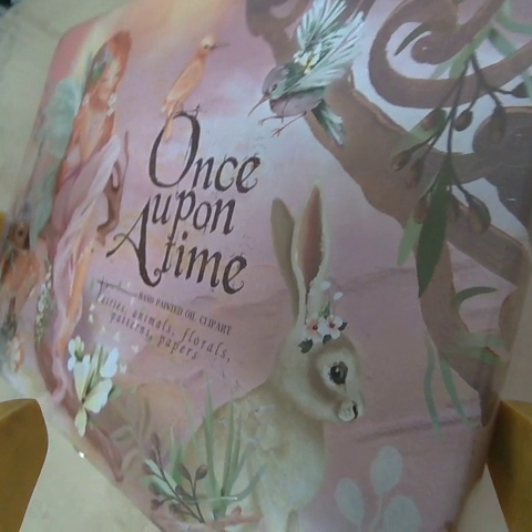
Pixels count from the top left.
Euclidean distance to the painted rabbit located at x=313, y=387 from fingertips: 13 mm
